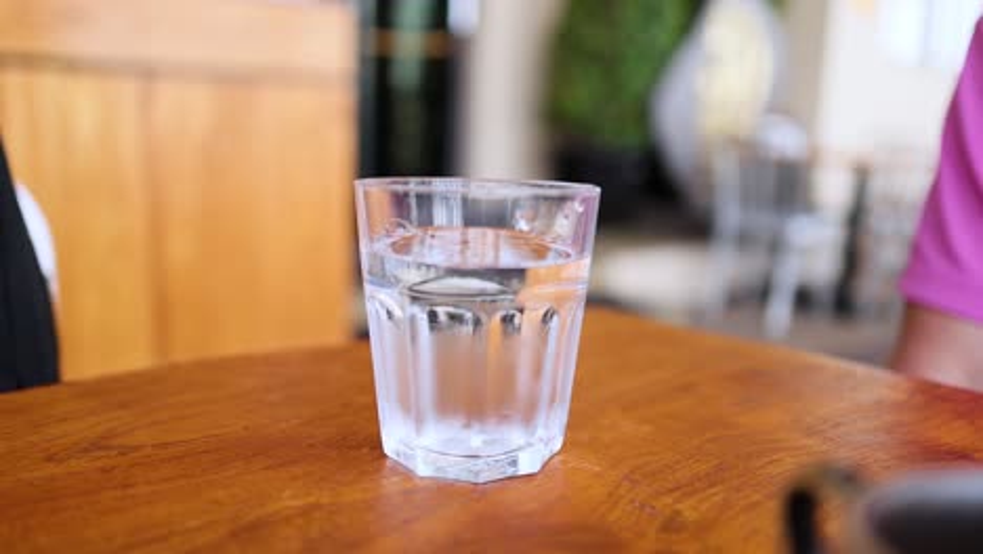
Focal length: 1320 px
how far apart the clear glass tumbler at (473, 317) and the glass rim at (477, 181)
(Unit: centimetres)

Roughly 4.6cm.

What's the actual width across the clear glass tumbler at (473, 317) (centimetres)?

Looks like 7.1cm.

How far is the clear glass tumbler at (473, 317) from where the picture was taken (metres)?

That's 0.437m.

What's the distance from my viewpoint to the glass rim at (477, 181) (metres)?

Maybe 0.442m.

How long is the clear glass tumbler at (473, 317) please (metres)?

My estimate is 0.100m.

